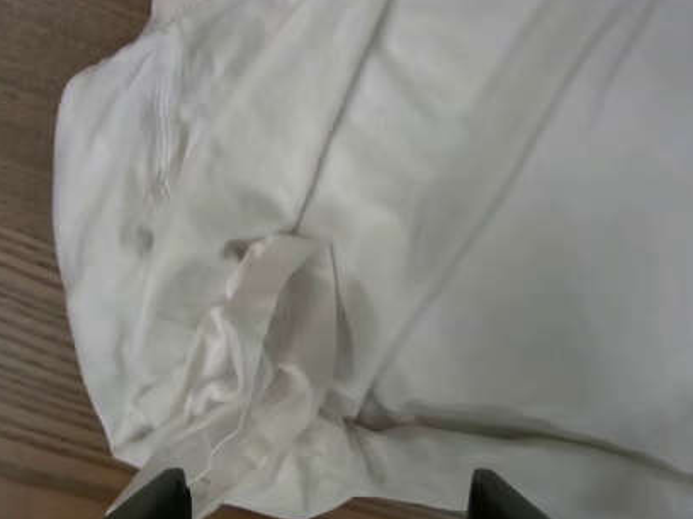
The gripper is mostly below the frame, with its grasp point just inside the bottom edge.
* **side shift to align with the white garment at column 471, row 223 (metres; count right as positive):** 0.06
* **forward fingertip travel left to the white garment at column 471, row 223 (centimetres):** 16
